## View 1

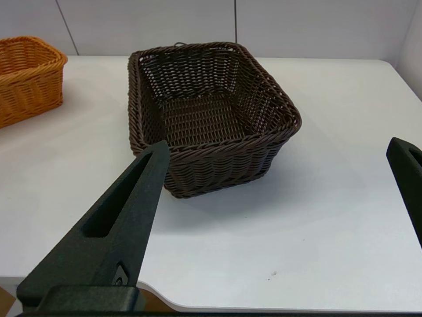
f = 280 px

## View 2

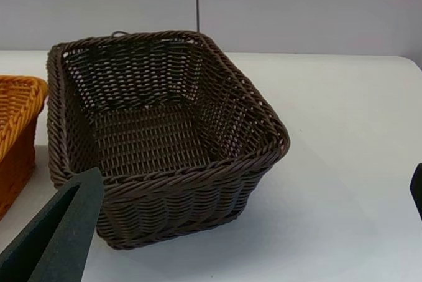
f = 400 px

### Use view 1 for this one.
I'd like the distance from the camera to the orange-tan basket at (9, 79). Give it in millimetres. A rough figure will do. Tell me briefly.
Looking through the camera, the orange-tan basket at (9, 79) is about 444 millimeters away.

